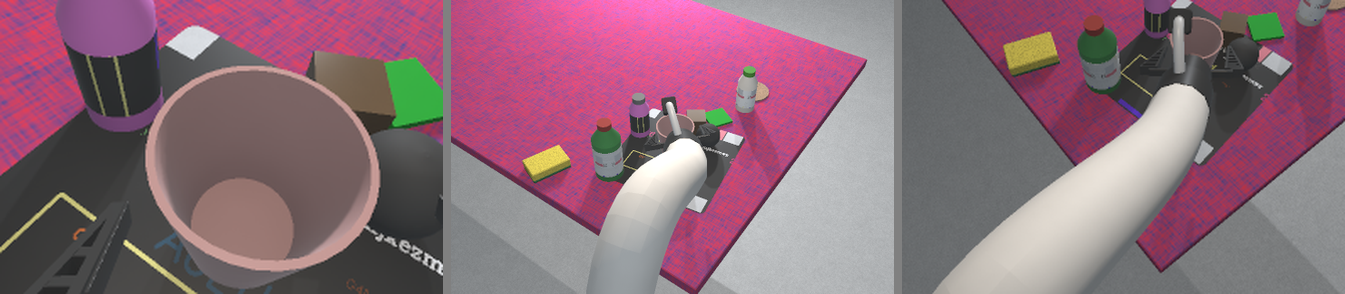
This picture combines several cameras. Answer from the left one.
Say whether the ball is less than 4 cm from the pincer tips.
no
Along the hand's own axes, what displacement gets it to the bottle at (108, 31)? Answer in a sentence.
Measured from the fingertips in the gripper frame, the bottle at (108, 31) lies 7.4 cm to the left, 3.8 cm up and 7.8 cm forward.
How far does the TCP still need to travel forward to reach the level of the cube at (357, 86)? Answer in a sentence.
Looking down the gripper's axis, the fingertips are behind the cube at (357, 86) by 10.8 cm.
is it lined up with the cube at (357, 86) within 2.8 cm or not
no
